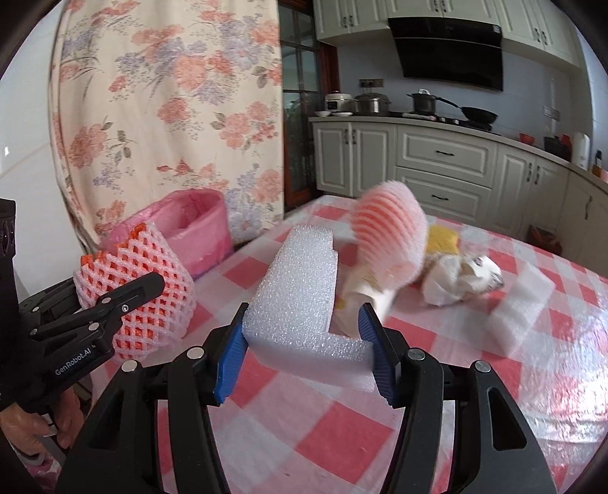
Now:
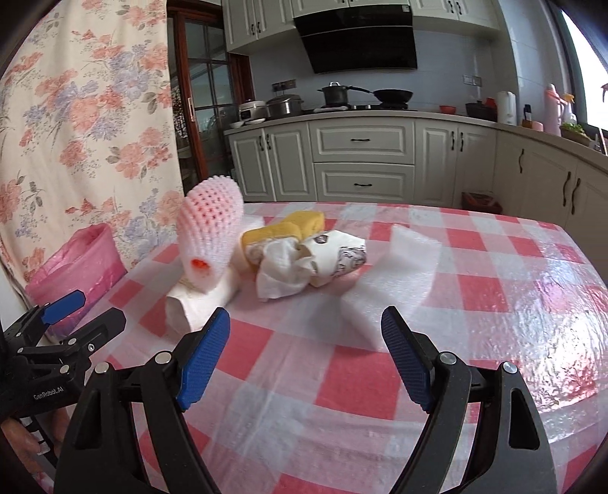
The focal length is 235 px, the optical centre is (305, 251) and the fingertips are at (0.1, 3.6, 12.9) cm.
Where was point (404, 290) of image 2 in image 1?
[531, 315]
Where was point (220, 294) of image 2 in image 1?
[391, 295]
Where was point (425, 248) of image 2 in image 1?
[545, 285]
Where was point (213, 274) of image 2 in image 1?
[404, 278]
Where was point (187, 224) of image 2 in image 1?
[393, 225]
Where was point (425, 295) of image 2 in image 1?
[534, 321]
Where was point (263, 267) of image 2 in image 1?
[434, 277]
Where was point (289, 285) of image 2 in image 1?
[452, 296]
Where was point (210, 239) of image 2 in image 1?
[416, 246]
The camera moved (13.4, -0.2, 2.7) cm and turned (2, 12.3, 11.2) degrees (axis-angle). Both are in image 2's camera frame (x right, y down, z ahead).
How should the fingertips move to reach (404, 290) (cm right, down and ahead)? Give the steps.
Same point in image 1: (531, 315)
Lens distortion: too large to triangulate
Estimated depth ≈ 17.5 cm
Right of the camera ≈ 8.0 cm
Down from the camera ≈ 3.1 cm
Offset = (right, down, depth) - fingertips = (8.0, 3.1, 17.5) - (0.1, 3.6, 12.9) = (7.9, -0.5, 4.6) cm
Would the fingertips close on that exact spot? no
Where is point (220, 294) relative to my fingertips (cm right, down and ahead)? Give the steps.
Same point in image 1: (391, 295)
Lens distortion: too large to triangulate
Estimated depth ≈ 22.2 cm
Right of the camera ≈ -8.5 cm
Down from the camera ≈ 4.3 cm
Offset = (right, down, depth) - fingertips = (-8.5, 4.3, 22.2) - (0.1, 3.6, 12.9) = (-8.6, 0.7, 9.3) cm
Would the fingertips close on that exact spot? no
